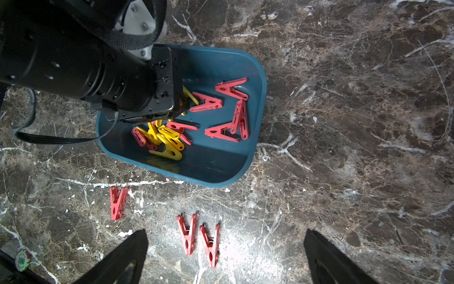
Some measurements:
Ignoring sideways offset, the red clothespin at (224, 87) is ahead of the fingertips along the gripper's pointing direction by 0.202 m.
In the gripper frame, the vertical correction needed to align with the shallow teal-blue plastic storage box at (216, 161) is 0.048 m down.
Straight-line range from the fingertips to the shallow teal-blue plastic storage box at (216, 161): 0.165 m.
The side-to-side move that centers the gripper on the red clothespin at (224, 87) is 0.002 m left.
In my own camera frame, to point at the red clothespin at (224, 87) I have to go up.
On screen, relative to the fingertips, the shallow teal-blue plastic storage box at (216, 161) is higher.
